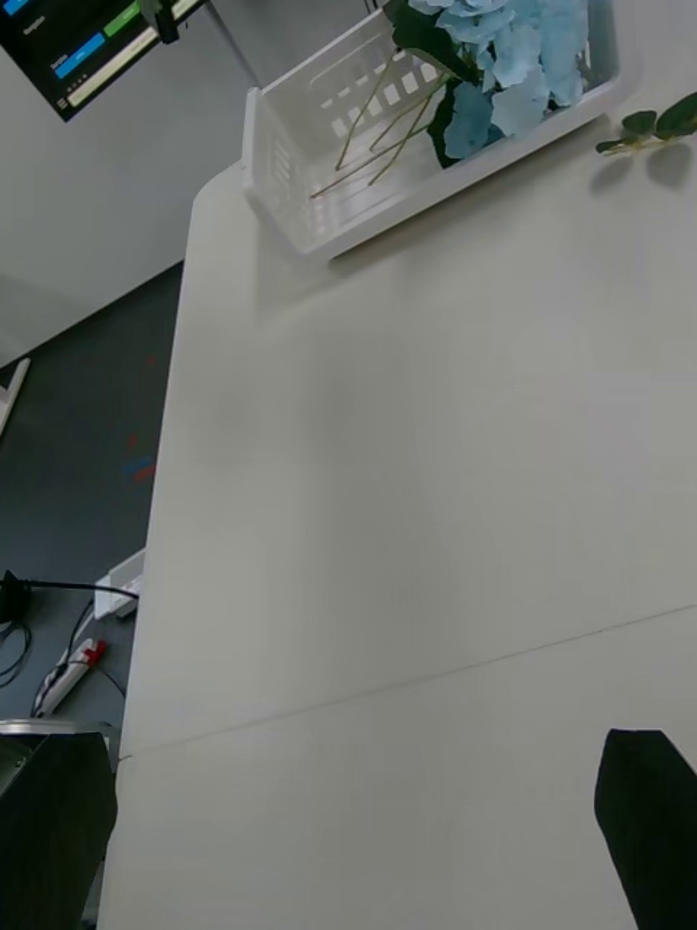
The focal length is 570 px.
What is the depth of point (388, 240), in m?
0.600
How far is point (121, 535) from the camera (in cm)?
180.1
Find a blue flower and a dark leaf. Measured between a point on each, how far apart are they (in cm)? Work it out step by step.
Blue flower: pixel (471, 124), depth: about 52.6 cm
Dark leaf: pixel (646, 121), depth: about 49.1 cm
Difference in the image plane: about 14.6 cm
Depth difference = 52.6 - 49.1 = 3.5 cm
Distance = sqrt(difference in the image plane^2 + depth difference^2) = sqrt(14.6^2 + 3.5^2) = 15.0 cm
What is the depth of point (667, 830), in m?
0.077
